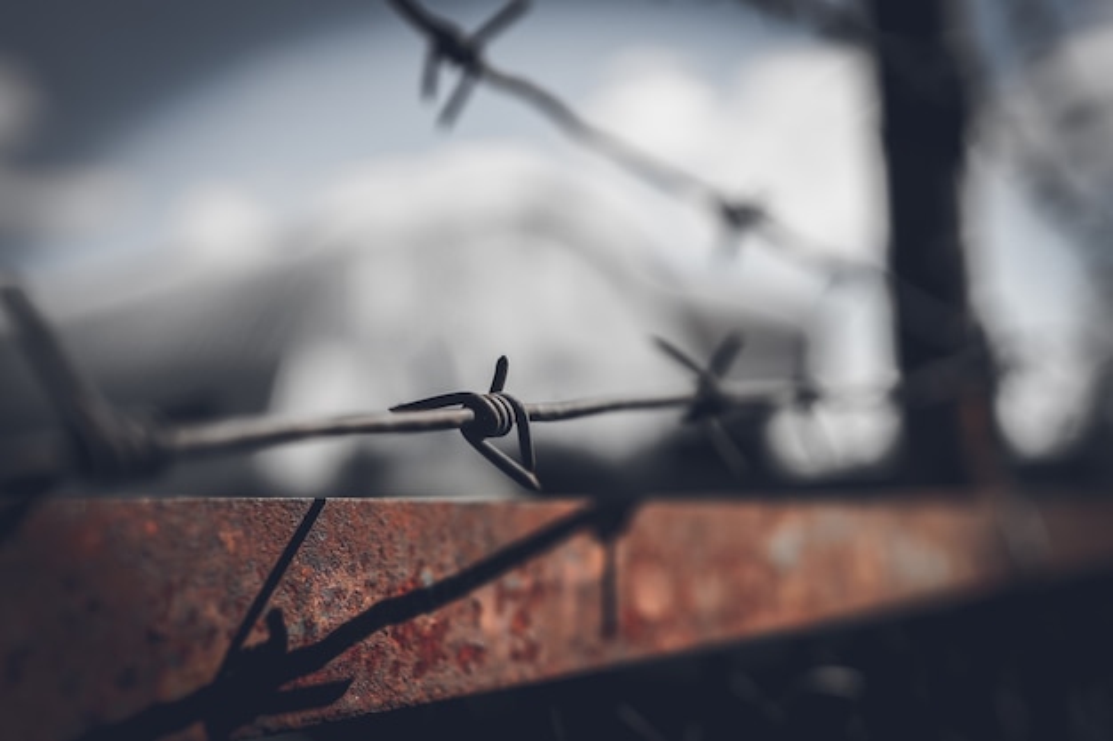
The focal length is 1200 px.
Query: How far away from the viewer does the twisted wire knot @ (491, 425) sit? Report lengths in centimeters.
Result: 23.3 centimeters
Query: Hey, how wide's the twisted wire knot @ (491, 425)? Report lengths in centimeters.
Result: 1.3 centimeters
